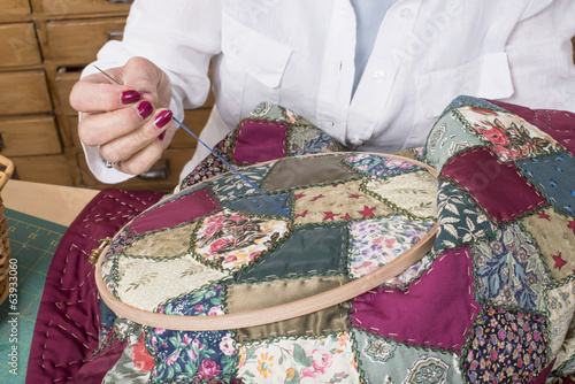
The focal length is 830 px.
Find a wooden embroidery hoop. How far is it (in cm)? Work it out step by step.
Pixel: (280, 308)
Opposite edges: (116, 313), (431, 246)
Apparent size = sqrt((431 - 116)^2 + (313 - 246)^2) = 322 px
Actual size ≈ 27.5 cm
Depth = focal length * actual size / apparent size = 830 * 27.5 / 322 = 70.9 cm
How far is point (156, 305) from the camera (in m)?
0.732
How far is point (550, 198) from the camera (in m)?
0.795
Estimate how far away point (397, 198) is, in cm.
79.8
